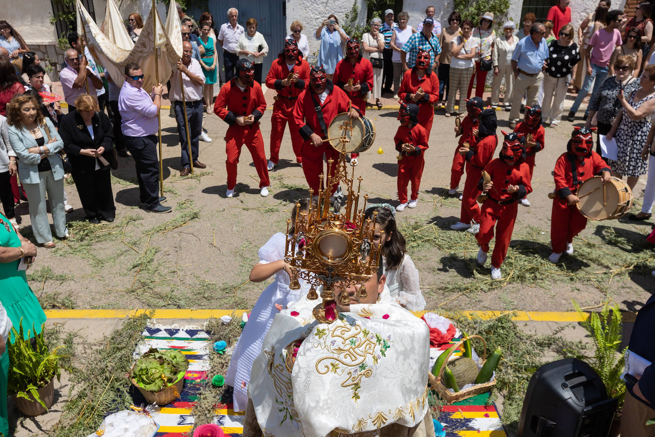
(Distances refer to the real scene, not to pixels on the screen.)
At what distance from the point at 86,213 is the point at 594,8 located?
14756 millimetres

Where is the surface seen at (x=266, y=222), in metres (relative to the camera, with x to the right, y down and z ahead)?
(-0.94, 0.06, 8.24)

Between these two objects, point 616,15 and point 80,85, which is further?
point 616,15

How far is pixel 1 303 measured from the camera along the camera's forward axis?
4086 millimetres

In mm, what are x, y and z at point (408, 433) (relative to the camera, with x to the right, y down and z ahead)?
(442, 1170, 2920)

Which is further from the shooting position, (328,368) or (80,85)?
(80,85)

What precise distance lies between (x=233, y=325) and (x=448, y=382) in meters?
2.26

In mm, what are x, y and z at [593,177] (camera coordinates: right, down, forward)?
(3186, -488, 6426)

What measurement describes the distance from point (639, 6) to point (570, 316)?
10186mm

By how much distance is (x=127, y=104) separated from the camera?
26.3 ft

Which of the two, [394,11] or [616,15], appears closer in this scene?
[616,15]

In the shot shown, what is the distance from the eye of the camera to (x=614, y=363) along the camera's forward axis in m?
4.86

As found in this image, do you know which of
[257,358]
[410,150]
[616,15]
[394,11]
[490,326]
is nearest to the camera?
[257,358]

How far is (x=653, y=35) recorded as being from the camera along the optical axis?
1409cm

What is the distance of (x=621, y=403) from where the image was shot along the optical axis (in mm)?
4195

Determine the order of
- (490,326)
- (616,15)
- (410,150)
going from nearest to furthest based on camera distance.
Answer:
(490,326)
(410,150)
(616,15)

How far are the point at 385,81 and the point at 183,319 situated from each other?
37.6 ft

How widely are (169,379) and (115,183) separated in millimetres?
5855

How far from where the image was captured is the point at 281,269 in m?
3.90

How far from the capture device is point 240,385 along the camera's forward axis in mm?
4434

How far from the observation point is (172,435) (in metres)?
4.36

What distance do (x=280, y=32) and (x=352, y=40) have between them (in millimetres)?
6980

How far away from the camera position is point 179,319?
582cm
